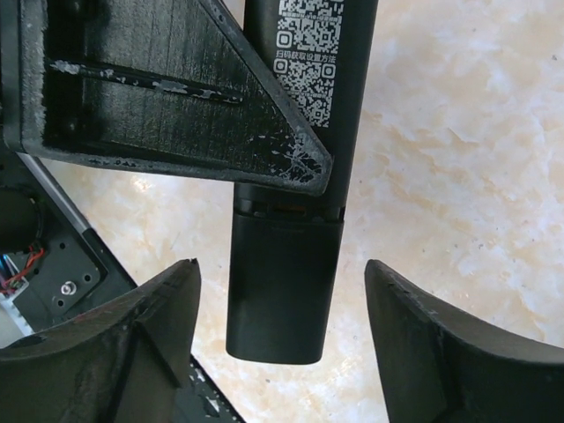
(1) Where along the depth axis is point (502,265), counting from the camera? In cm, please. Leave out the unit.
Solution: 30
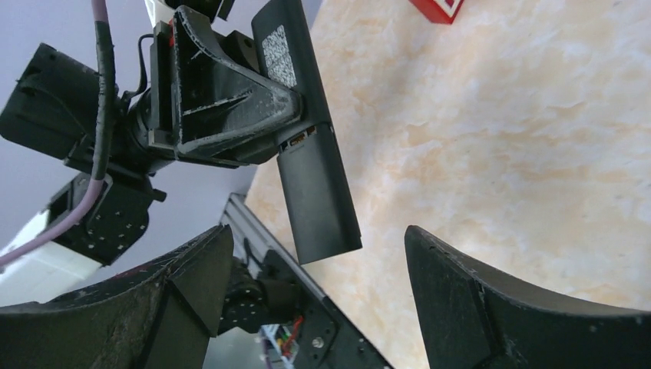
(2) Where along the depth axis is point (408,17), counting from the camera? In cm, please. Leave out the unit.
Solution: 44
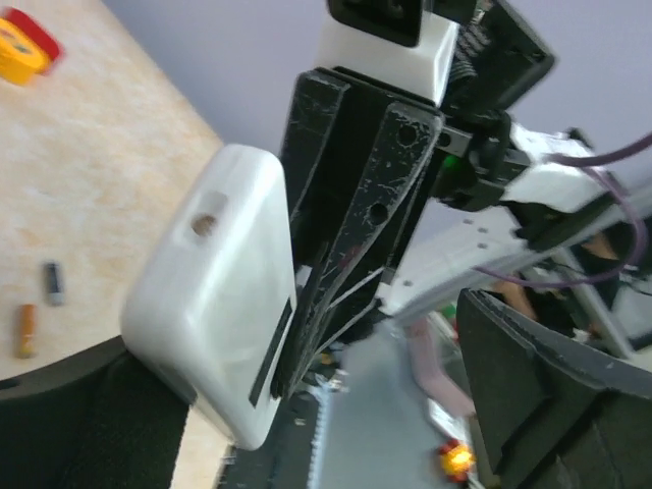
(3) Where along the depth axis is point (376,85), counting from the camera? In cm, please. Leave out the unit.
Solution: 19
